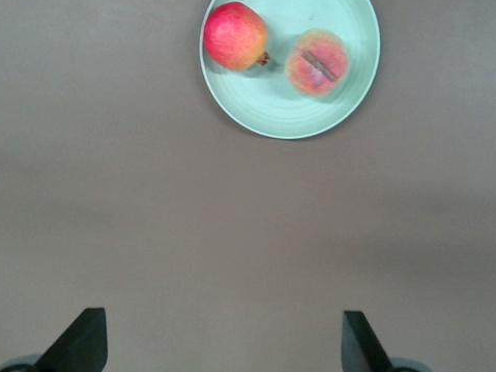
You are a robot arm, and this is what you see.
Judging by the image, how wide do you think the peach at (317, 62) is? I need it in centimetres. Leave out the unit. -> 6.8
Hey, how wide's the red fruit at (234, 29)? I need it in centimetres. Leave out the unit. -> 7.3
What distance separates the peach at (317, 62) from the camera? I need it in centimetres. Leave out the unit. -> 46.4
